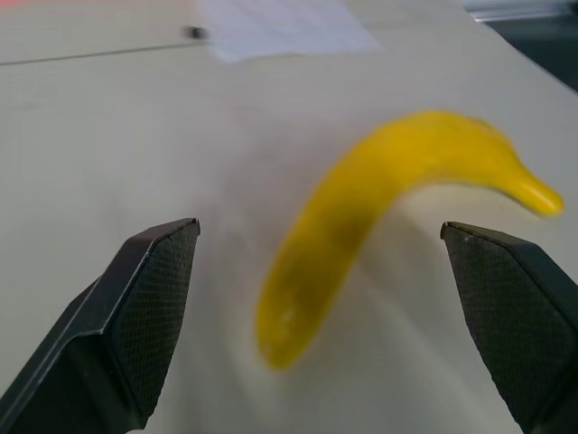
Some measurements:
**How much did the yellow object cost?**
I can't tell its price from the photo.

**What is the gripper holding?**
Nothing; its jaws are open.

**Using depth, how far is the surface at (244, 330) from the banana at (379, 212) (inches)? Just the number.**
2.7

**Judging by depth only, is the banana at (379, 212) nearer to the viewer than the surface at (405, 395)?**
no

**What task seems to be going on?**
Reaching to pick up a banana.

